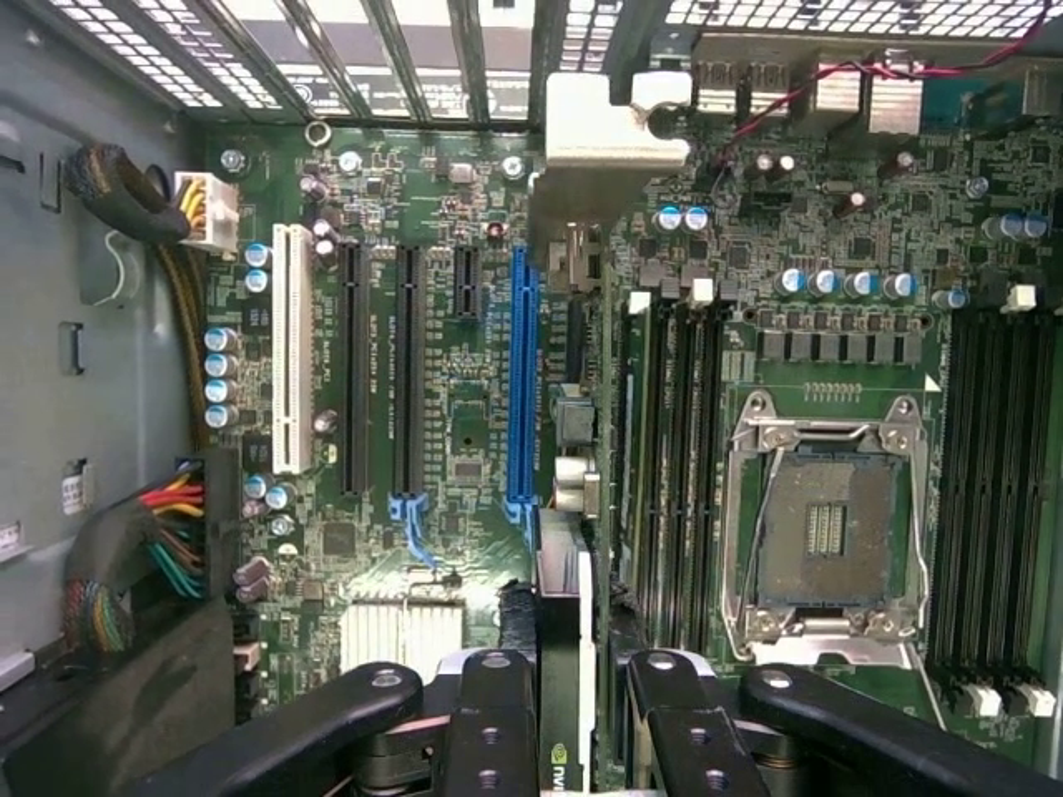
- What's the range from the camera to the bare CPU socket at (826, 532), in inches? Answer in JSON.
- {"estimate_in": 9.6}
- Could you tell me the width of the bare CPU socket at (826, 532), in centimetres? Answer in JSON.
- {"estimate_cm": 4.9}
